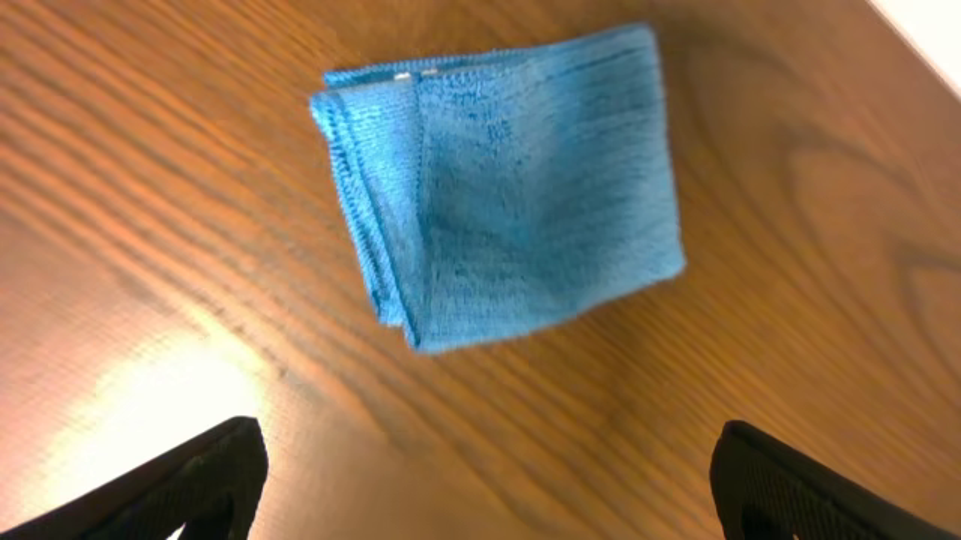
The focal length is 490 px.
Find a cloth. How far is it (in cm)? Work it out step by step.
Location: (503, 179)
Edges: (346, 217), (670, 167)
Span in pixels = √((670 - 346)² + (217 - 167)²) = 328 px
Real span ≈ 14.5 cm
Depth = focal length × real span / span in pixels = 490 × 14.5 / 328 = 21.7 cm
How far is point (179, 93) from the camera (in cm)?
20.6
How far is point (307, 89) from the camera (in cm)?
21.7
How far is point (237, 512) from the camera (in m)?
0.087
